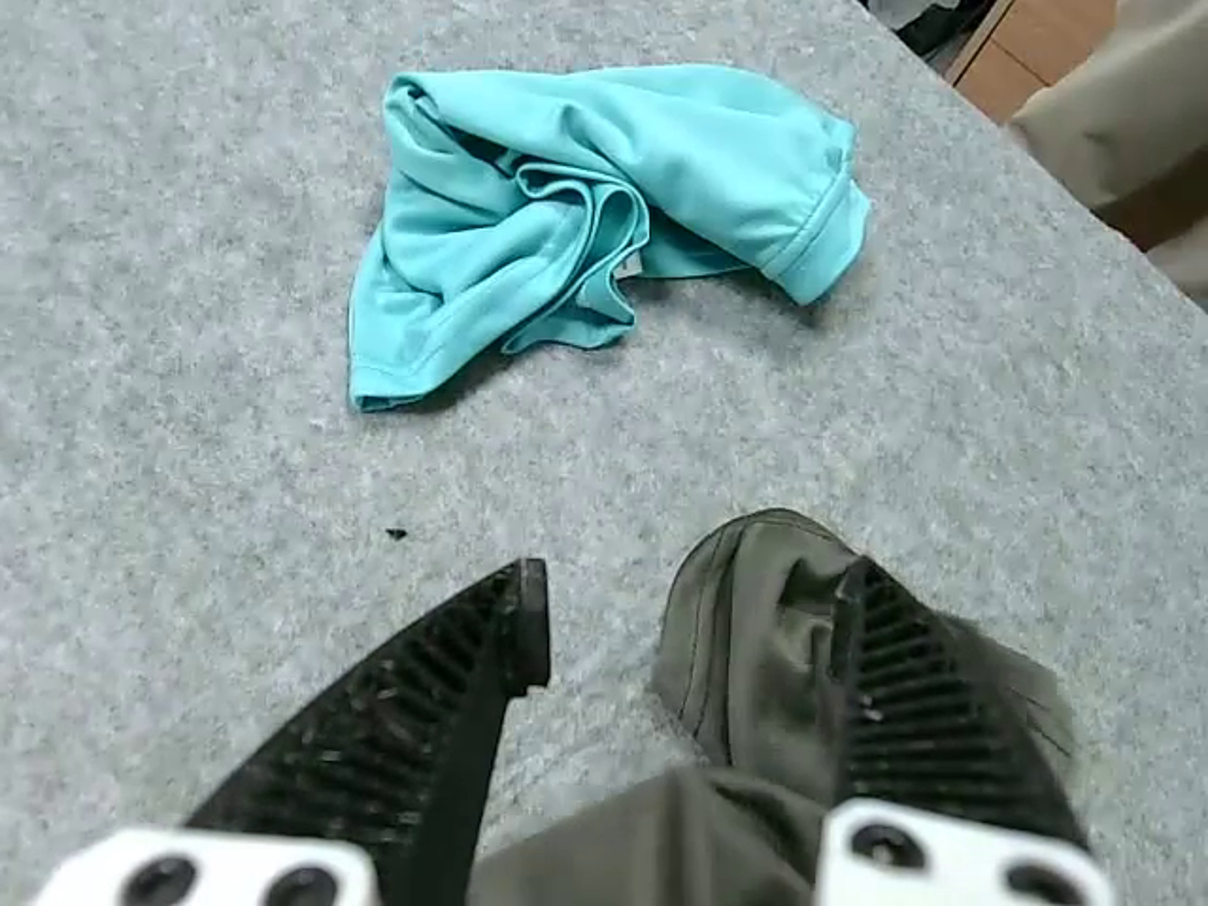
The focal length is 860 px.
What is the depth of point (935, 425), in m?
0.34
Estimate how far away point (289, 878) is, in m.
0.07
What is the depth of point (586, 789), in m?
0.26
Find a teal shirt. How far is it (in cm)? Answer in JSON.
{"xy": [587, 187], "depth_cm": 31.1}
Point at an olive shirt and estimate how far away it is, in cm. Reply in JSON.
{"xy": [774, 623], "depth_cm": 25.9}
